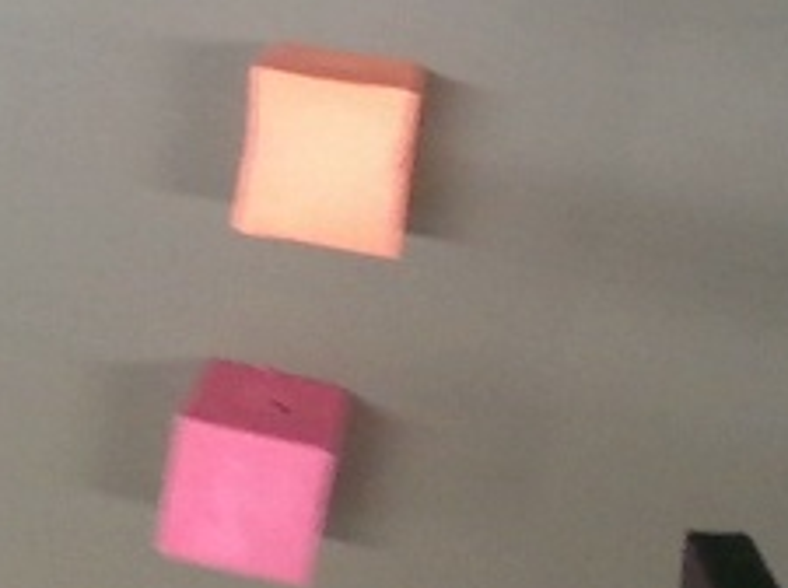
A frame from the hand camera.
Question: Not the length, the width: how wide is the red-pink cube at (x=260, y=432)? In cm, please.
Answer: Something like 6.3 cm.

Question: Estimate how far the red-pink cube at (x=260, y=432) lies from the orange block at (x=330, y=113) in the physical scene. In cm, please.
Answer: 13.0 cm or so.

